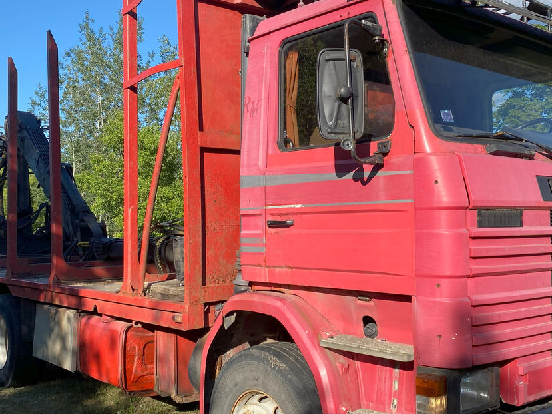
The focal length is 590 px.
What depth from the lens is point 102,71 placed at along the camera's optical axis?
35050mm

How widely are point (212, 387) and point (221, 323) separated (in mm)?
534

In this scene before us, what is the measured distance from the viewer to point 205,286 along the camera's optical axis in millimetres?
4186

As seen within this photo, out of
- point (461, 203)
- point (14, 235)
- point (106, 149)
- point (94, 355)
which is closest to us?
point (461, 203)

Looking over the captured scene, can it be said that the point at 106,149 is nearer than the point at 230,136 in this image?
No

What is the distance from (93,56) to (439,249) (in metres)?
35.2

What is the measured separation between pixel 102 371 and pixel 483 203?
3642mm

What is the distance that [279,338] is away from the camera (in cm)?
380

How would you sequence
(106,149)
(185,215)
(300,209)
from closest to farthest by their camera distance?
(300,209), (185,215), (106,149)

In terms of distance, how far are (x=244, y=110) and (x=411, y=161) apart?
149 cm

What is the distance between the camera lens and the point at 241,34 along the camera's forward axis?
14.2 feet

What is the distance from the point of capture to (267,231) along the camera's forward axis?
3.69 metres

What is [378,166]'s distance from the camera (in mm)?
2968

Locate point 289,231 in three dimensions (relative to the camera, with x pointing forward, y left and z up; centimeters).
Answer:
(352, -8, -14)

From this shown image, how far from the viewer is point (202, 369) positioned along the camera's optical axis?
3.93 metres

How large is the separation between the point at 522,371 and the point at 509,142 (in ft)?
3.71

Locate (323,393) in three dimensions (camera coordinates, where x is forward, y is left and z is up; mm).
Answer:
(3039, -244, -960)

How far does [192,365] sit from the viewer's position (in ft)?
13.9

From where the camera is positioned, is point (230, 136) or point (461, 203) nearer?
point (461, 203)

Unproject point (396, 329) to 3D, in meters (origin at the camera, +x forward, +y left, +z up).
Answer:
(2.92, -0.60, -0.61)

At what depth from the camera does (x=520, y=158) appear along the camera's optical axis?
295 centimetres

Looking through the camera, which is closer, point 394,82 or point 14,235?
point 394,82

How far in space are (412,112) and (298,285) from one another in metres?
1.23
